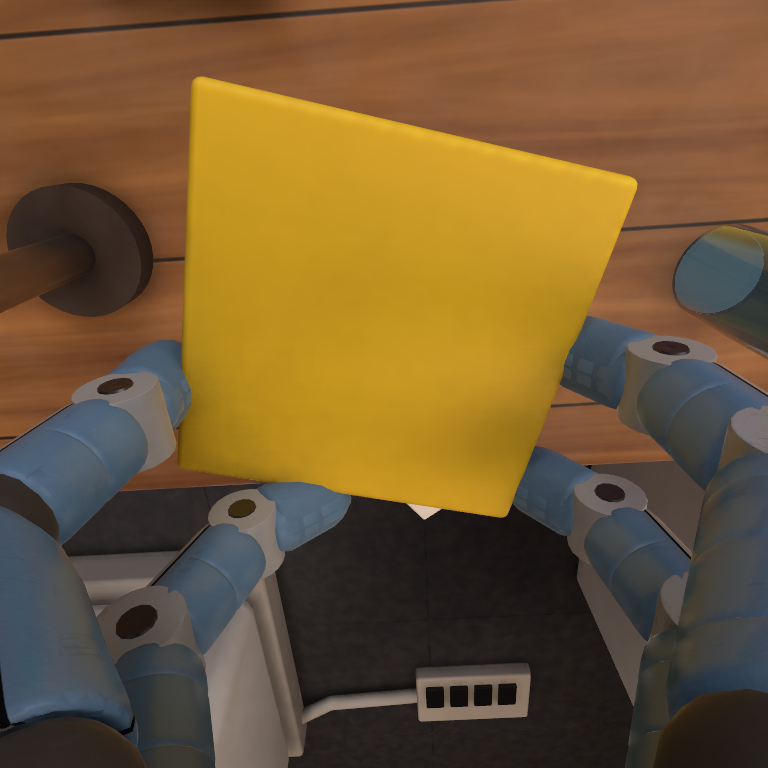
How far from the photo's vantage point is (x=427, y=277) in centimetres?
10.8

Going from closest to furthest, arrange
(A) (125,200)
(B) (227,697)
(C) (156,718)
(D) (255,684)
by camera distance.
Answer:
(C) (156,718)
(A) (125,200)
(B) (227,697)
(D) (255,684)

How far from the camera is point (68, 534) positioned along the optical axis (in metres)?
0.083

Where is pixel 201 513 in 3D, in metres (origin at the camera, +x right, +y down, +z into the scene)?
(-0.515, 0.365, 1.438)

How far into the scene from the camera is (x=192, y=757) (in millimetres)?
76

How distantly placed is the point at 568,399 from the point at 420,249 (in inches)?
11.29

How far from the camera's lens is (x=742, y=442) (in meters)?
0.072

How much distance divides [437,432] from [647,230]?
26.0 centimetres

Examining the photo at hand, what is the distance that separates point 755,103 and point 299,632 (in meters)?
1.738

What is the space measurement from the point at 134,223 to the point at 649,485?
1.063 metres

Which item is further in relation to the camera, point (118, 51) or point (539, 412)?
point (118, 51)

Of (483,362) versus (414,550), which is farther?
(414,550)

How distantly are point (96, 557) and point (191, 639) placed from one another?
166.0 centimetres

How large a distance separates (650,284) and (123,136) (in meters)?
0.328

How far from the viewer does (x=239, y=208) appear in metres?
0.101

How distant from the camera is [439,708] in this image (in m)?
1.743

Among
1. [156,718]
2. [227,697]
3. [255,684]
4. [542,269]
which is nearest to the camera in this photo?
[156,718]

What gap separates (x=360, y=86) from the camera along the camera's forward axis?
0.278 metres

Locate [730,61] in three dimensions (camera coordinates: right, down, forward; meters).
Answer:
(0.186, -0.173, 0.273)

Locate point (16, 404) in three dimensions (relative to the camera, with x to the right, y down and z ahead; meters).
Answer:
(-0.260, 0.015, 0.361)

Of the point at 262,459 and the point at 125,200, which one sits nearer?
the point at 262,459

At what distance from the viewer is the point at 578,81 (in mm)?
277

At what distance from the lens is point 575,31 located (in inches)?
10.52
